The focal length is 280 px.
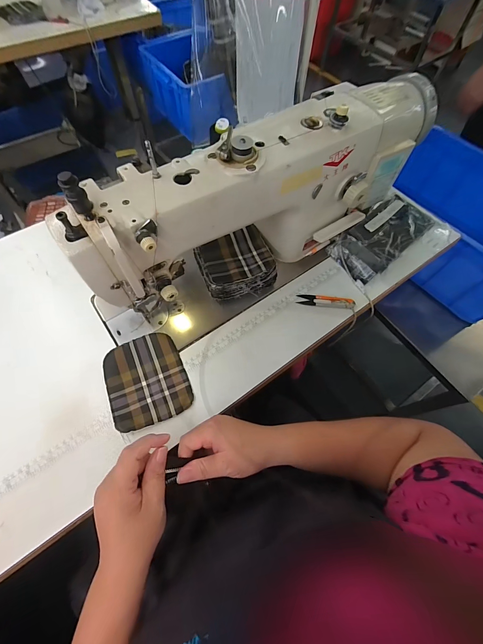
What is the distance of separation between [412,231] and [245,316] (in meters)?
0.322

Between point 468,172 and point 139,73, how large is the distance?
4.514ft

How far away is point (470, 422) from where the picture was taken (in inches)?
45.19

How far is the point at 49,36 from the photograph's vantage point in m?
0.934

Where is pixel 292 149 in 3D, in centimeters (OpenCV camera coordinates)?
(6.4, -21.6, 35.1)

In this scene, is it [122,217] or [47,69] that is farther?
[47,69]

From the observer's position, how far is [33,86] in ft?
4.178

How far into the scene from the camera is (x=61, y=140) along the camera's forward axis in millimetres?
1395

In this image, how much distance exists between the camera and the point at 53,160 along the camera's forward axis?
144.0 centimetres

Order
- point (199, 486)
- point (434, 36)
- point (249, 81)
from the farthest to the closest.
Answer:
point (434, 36) → point (249, 81) → point (199, 486)

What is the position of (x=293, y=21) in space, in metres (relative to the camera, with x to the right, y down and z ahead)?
(0.101, -0.584, 0.544)

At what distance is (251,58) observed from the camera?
546 mm

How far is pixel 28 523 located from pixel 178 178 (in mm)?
460

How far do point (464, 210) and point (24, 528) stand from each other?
4.261 feet

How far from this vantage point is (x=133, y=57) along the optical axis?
119.0 cm

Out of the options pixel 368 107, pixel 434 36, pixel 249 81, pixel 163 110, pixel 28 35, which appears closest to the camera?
pixel 368 107

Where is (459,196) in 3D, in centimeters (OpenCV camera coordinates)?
(71.1, -40.9, 91.4)

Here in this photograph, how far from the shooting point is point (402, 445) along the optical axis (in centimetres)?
35.3

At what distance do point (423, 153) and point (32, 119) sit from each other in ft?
5.601

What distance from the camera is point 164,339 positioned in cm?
46.3

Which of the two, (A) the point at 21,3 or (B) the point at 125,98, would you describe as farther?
(B) the point at 125,98

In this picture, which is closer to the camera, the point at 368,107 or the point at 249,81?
the point at 368,107

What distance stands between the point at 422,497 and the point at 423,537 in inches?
2.13
